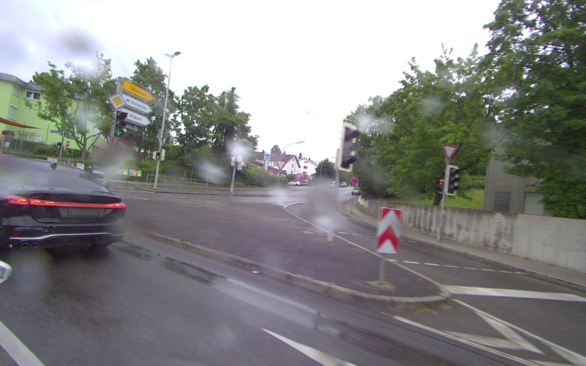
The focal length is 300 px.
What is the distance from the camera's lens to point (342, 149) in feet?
28.3

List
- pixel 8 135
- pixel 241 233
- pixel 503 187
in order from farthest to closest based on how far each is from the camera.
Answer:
pixel 8 135 → pixel 503 187 → pixel 241 233

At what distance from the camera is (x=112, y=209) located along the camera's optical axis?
4627 millimetres

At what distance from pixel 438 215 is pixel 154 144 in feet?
108

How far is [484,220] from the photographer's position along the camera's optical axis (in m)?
13.9

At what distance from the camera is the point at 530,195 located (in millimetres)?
21033

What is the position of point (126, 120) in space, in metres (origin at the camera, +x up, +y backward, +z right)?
(2.29, -10.11, -5.64)

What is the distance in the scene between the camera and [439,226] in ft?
54.2

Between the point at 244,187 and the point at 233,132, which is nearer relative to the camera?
the point at 233,132

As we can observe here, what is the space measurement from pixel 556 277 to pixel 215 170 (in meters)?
46.4

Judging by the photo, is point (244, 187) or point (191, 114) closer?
point (191, 114)

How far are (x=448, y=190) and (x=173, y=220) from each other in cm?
1186

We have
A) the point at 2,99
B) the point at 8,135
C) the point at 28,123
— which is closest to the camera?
the point at 8,135

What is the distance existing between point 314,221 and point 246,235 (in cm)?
825

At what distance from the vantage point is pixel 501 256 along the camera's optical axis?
12308mm

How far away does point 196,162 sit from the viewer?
4373 cm

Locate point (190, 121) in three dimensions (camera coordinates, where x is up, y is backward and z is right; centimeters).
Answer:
(865, -3894, -1341)

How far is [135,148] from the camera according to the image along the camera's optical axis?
123ft

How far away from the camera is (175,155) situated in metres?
43.5

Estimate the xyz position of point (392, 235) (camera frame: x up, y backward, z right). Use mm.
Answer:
(-732, -5179, 1694)

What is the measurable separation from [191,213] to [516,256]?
13.4 metres

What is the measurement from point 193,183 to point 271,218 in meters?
31.0
